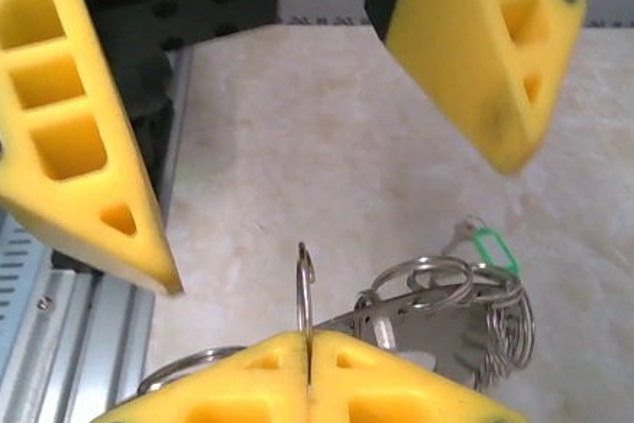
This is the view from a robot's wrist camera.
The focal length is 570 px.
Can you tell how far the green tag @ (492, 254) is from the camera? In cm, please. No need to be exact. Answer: Roughly 45 centimeters from the viewpoint.
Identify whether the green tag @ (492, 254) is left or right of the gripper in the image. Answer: Confirmed: right.
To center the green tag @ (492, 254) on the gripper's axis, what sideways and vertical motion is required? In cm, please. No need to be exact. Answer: The gripper should go 15 centimeters to the right and 20 centimeters down.
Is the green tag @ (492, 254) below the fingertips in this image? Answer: No.
